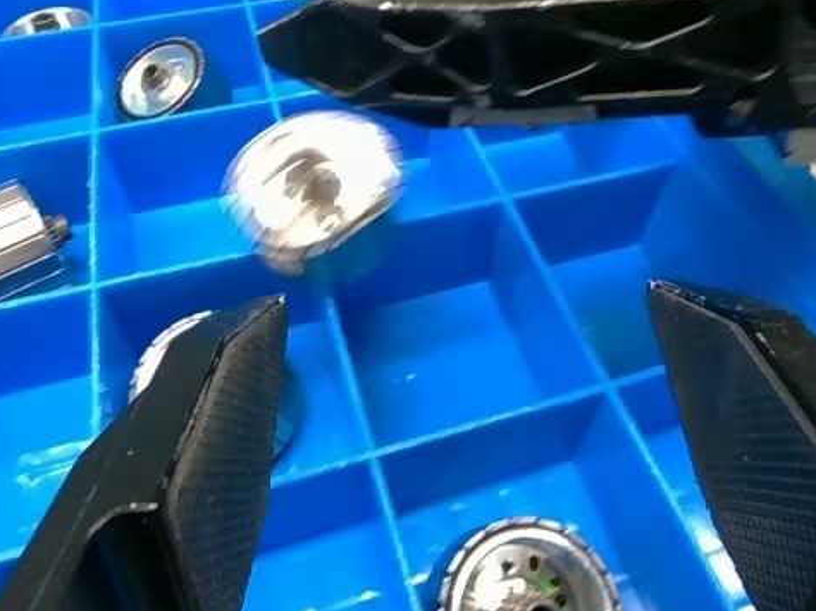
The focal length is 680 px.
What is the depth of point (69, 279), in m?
0.191
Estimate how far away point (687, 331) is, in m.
0.091
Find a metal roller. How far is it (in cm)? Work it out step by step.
Pixel: (314, 190)
Opposite edges: (243, 230), (384, 129)
Size in pixels = √((384 − 243)² + (230 − 129)²) = 173 px
Physical size ≈ 4.3 cm
Distance = focal length × physical size ÷ size in pixels = 680 × 4.3 ÷ 173 = 16.9 cm
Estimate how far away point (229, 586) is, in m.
0.073
